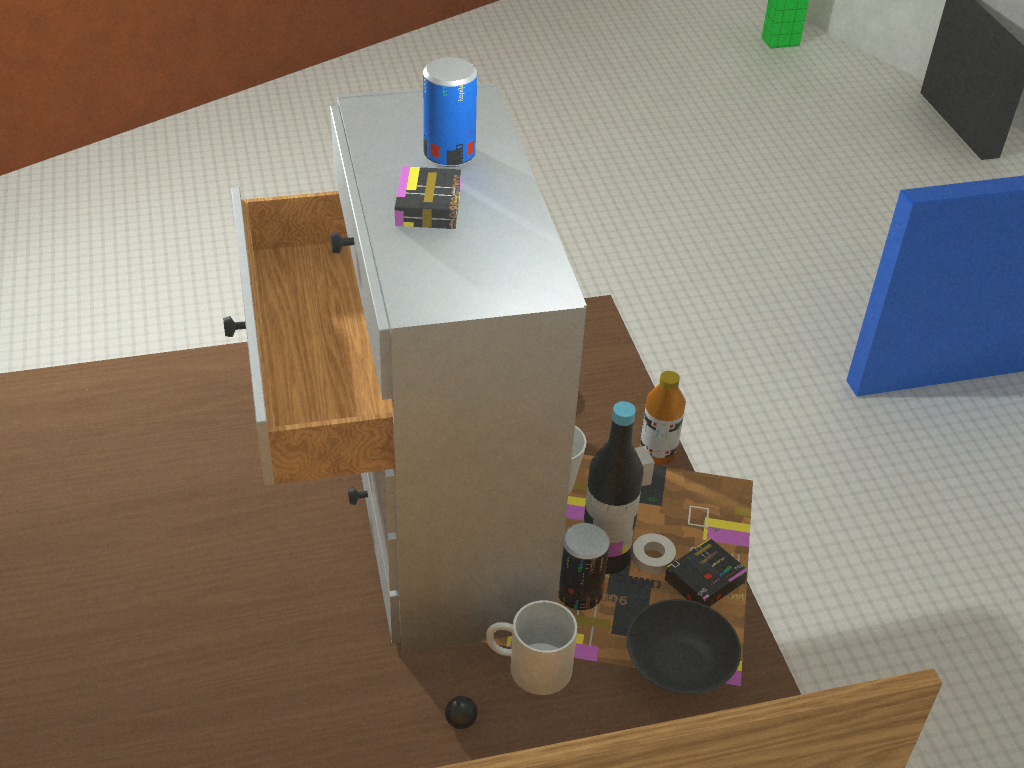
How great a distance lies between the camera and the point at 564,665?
5.756 feet

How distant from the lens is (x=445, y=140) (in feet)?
5.353

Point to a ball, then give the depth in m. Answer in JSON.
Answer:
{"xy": [461, 712], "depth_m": 1.713}

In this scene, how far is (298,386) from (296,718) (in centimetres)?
44.3

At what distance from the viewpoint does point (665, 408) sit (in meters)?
2.035

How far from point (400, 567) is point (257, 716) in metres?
0.283

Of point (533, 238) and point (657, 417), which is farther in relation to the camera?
point (657, 417)

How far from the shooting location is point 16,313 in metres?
3.280

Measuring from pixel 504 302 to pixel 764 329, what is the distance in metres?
1.986

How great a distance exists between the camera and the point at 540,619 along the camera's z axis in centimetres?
180.4

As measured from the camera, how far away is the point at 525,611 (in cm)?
177.7

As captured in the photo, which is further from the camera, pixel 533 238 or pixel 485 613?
pixel 485 613

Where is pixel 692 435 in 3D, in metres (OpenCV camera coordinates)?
(0.418, 0.119, 3.051)

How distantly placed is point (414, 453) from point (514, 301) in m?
0.232

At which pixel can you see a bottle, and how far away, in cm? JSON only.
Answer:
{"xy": [616, 488], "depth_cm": 181.6}

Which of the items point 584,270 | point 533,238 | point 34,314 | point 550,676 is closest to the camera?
point 533,238

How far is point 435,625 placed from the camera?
5.902 feet

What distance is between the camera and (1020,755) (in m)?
2.456

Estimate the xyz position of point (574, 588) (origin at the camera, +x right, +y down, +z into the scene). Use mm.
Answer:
(88, 288, 1856)
